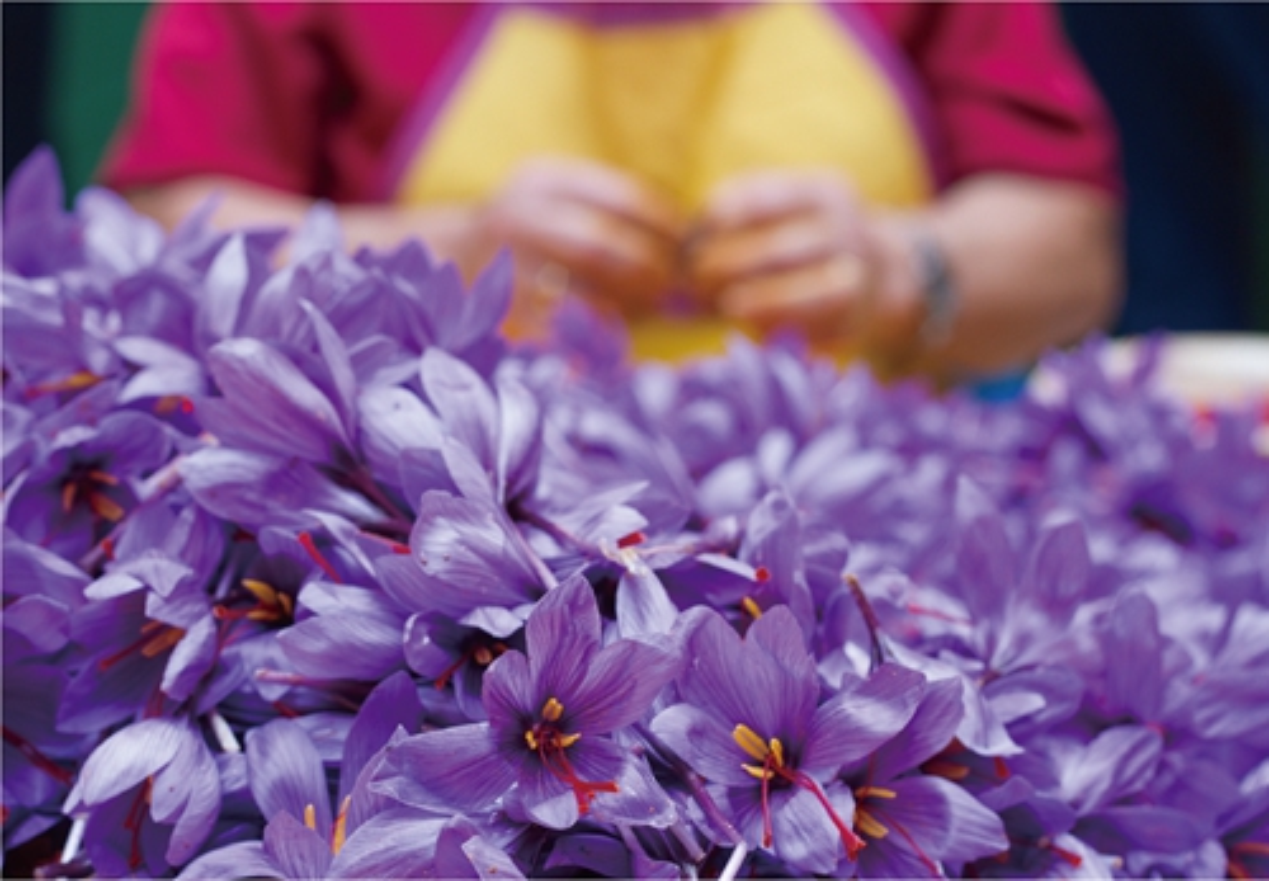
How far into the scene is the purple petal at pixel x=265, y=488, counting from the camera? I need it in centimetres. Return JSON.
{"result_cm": 40.3}

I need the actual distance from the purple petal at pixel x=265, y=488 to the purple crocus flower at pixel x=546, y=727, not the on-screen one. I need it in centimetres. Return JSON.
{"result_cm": 8.0}

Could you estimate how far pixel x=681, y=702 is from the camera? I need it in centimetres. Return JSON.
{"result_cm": 38.3}

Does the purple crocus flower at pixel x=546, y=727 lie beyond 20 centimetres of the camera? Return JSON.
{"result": true}

